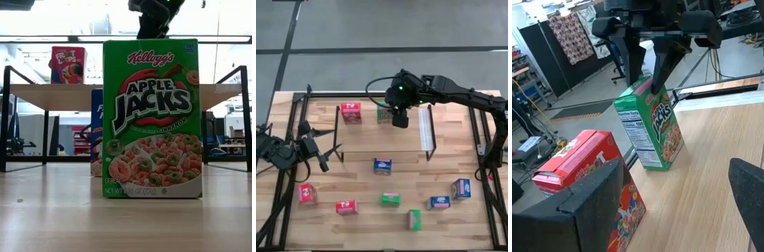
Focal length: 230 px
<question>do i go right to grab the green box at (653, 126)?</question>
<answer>No</answer>
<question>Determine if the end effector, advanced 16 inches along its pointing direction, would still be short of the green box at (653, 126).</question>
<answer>No</answer>
